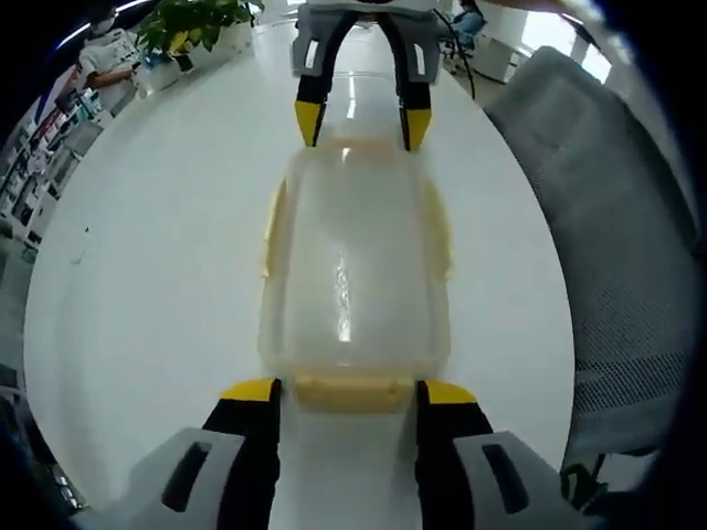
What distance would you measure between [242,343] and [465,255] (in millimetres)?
161

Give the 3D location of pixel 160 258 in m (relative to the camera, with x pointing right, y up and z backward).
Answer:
(-0.163, 0.013, -0.154)

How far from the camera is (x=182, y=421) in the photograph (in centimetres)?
10.9

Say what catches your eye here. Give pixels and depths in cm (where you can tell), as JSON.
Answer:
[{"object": "round white table", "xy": [155, 287], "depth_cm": 14.5}, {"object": "clear plastic food container", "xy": [354, 271]}]

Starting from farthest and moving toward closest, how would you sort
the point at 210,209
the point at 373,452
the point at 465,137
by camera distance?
1. the point at 465,137
2. the point at 210,209
3. the point at 373,452

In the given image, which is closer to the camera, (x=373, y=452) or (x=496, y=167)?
(x=373, y=452)

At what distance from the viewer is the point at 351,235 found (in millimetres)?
155

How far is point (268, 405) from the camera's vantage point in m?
0.082

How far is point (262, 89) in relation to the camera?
0.829 feet

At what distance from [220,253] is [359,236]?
4.02 inches

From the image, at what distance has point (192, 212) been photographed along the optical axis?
16.9 centimetres

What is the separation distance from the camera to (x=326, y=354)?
0.422ft

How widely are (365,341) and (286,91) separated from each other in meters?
0.328

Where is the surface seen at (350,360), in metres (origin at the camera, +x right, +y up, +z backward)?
(0.001, -0.050, -0.127)

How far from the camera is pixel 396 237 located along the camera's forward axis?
0.155 meters

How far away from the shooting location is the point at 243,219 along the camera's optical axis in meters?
0.163

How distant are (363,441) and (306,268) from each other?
0.113 m

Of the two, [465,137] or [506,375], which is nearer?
[506,375]
